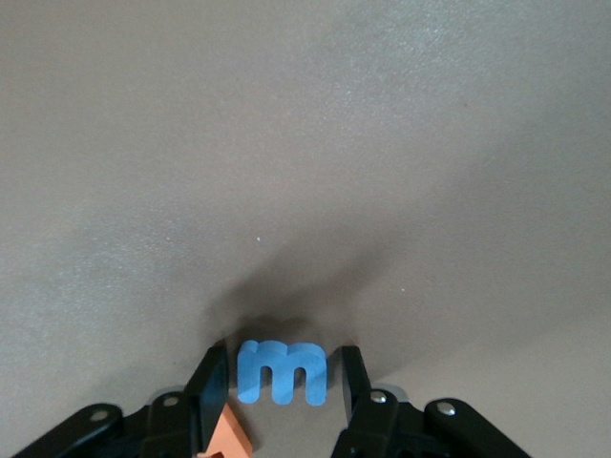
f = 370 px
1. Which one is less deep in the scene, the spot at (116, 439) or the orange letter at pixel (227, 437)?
Going with the spot at (116, 439).
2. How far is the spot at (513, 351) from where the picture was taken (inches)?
Somewhere near 6.1 inches.
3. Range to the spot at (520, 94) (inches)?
Roughly 5.4 inches from the viewpoint.
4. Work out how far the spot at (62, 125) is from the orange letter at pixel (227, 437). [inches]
It's about 5.6 inches.
